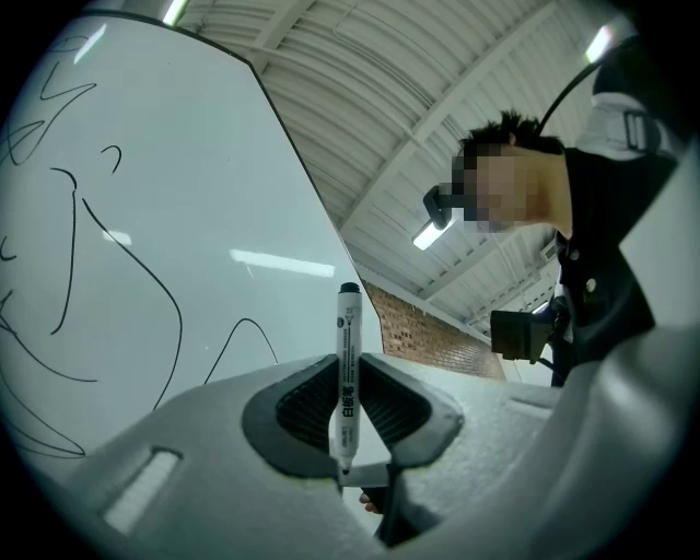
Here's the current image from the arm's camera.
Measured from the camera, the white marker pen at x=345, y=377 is 100 mm away.
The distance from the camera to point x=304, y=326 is 242 mm.
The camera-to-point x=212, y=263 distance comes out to 124 mm.
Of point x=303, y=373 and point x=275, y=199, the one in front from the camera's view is point x=303, y=373.
